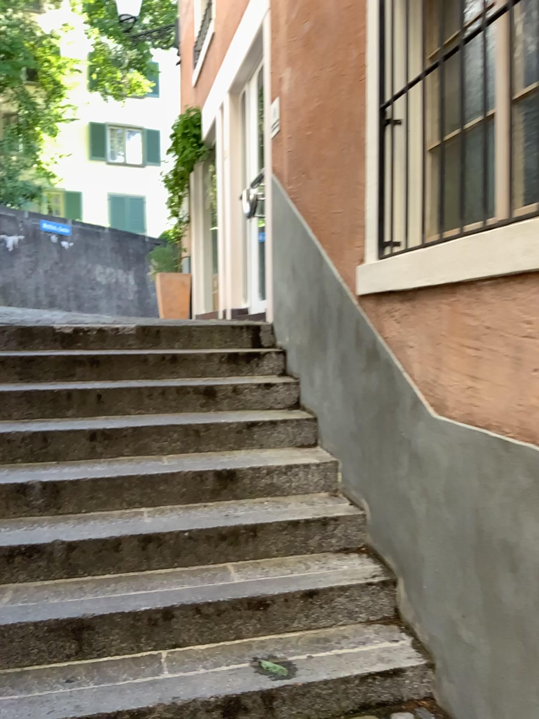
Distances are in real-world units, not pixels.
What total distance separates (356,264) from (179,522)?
132 centimetres

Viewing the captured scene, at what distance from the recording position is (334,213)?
291 centimetres

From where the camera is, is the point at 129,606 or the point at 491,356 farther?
the point at 129,606

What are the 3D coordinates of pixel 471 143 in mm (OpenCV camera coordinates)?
(701, -746, 2105)

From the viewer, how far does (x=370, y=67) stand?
245cm

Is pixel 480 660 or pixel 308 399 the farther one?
pixel 308 399

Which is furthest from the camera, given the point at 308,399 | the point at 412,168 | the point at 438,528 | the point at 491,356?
the point at 308,399

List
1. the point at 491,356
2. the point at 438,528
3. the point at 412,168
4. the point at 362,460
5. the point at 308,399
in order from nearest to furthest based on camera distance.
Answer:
the point at 491,356 → the point at 438,528 → the point at 412,168 → the point at 362,460 → the point at 308,399

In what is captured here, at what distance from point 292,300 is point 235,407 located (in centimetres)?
78

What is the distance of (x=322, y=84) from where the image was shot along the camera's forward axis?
3.06m

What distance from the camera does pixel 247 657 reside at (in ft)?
6.80

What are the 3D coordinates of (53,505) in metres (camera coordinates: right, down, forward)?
(-0.92, 0.63, 2.55)

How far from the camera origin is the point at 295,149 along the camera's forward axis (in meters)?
3.53

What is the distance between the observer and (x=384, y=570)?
2395 mm

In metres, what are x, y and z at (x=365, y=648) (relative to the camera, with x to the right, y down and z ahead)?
(0.33, 1.03, 2.13)

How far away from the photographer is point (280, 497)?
2.74 meters

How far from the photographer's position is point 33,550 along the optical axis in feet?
7.66

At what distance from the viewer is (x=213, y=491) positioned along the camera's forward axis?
2.73 m

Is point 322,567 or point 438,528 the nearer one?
point 438,528

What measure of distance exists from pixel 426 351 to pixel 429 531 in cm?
62

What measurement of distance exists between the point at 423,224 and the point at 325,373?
107 centimetres

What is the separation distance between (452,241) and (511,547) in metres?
0.92

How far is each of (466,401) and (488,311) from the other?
29 centimetres
